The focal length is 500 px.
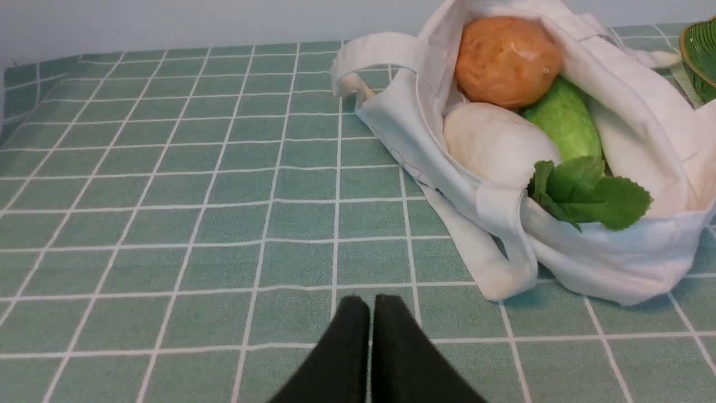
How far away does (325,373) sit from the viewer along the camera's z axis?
81 mm

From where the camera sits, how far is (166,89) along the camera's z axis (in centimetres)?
46.2

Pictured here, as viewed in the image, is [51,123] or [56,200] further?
[51,123]

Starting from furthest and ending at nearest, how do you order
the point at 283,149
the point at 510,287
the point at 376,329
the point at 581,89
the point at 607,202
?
the point at 283,149
the point at 581,89
the point at 510,287
the point at 607,202
the point at 376,329

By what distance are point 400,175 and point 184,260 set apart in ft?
0.517

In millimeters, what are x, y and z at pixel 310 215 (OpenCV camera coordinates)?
(-33, 5, 336)

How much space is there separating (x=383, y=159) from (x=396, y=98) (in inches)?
3.04

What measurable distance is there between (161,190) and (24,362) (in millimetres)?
138

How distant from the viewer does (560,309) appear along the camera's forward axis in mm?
277

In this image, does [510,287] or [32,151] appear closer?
[510,287]

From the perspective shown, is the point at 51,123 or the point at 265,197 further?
the point at 51,123

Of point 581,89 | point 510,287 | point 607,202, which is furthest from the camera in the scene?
point 581,89

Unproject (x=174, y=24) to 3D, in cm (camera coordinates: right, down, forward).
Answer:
(-18.4, -18.2, 50.4)

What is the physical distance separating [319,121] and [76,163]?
0.614 ft

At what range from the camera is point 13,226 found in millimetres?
334

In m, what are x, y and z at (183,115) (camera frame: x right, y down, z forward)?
(-0.150, -0.079, 0.429)

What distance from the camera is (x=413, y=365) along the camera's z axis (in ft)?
0.277

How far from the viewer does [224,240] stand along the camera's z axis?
1.052ft

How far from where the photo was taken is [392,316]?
10.2 centimetres

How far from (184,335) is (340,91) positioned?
229 mm

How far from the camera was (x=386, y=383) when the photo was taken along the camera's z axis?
88 mm

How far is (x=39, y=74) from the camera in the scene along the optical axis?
1.601ft

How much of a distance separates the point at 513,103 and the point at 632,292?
0.459 feet
